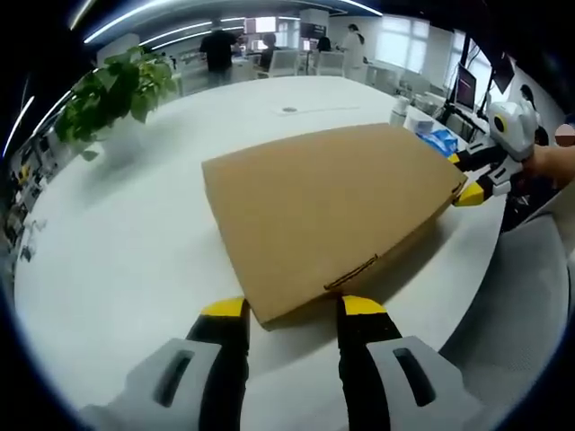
### Depth-wise, which is further back, the point at x=261, y=52 or the point at x=296, y=365? Format: JSON
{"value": "point at x=261, y=52"}

### Depth-wise, which is further back, the point at x=228, y=67 or the point at x=358, y=242? Format: JSON
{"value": "point at x=228, y=67"}

### Depth-wise, which is further back, the point at x=379, y=69 or the point at x=339, y=195? Format: JSON
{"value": "point at x=379, y=69"}

### For the log: distance between the point at x=379, y=69 and the point at x=427, y=322 (millimeters)? Format: JSON
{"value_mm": 5272}

